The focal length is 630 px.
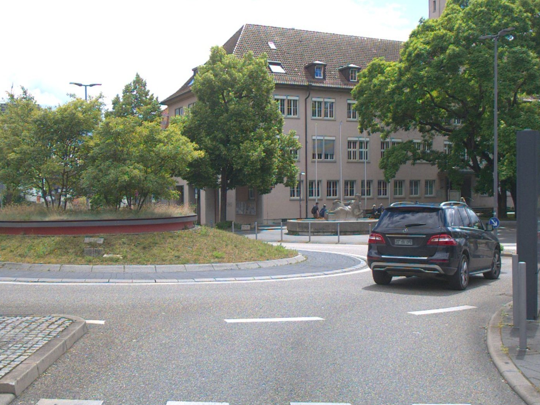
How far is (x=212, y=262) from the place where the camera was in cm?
1673

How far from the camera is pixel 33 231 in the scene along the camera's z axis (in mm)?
17399

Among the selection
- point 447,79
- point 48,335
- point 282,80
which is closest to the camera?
point 48,335

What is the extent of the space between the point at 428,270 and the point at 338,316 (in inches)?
148

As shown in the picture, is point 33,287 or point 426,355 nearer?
point 426,355

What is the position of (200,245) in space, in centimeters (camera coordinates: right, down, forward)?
(-199, 118, 1784)

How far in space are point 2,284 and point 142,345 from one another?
7155 millimetres

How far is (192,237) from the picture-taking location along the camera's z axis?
1853cm

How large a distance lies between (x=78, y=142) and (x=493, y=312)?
44.7 feet

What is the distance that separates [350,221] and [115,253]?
868 inches

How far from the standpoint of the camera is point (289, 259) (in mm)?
18678

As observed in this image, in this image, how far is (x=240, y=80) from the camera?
42259 millimetres

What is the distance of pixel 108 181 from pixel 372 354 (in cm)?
1257

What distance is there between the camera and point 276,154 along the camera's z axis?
42392mm

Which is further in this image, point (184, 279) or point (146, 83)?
point (146, 83)

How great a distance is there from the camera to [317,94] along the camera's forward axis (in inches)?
2228

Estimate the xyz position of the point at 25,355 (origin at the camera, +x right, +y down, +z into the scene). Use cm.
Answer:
(-229, 137, 576)

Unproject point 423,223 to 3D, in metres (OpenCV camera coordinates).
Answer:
(3.06, 0.41, 12.65)

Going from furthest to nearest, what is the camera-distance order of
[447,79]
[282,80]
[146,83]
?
[146,83], [282,80], [447,79]

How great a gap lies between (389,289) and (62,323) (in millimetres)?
7536

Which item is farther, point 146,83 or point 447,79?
point 146,83

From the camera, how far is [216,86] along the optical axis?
139ft

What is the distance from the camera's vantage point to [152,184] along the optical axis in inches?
717
